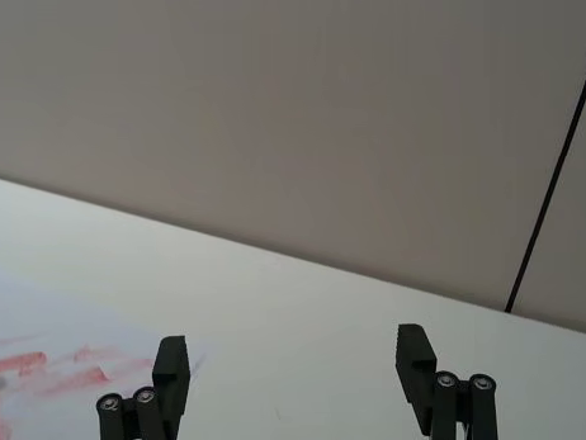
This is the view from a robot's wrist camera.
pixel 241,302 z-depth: 0.417 meters
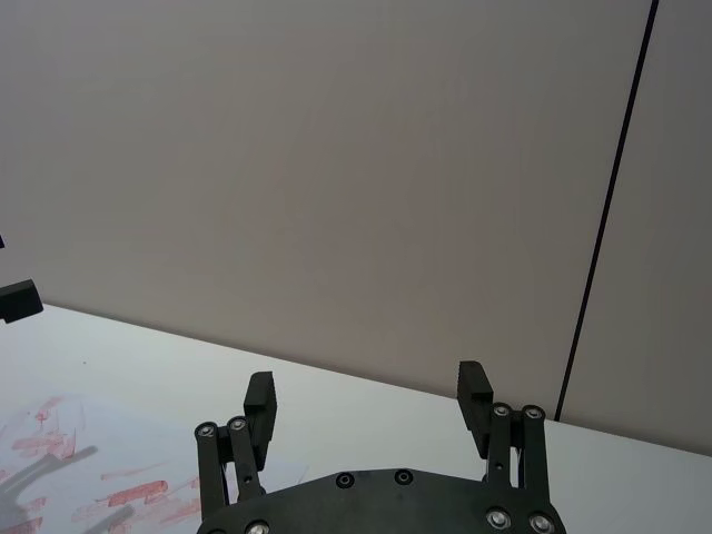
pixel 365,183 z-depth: 0.419 meters
